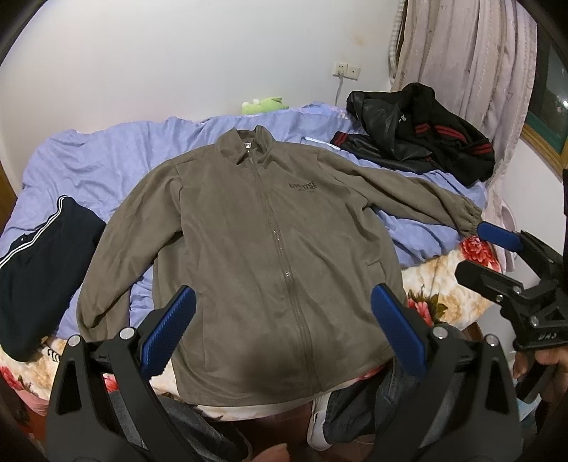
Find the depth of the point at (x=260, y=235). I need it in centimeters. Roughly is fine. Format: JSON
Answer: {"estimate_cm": 45}
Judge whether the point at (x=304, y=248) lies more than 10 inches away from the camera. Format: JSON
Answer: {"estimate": true}
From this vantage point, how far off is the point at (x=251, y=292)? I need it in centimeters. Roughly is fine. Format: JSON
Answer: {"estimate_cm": 37}
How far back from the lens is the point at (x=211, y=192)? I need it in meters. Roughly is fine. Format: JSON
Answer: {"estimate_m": 0.51}
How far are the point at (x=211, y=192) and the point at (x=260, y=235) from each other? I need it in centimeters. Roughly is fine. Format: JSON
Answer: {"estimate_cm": 18}
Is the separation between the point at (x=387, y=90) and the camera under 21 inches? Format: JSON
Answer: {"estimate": false}
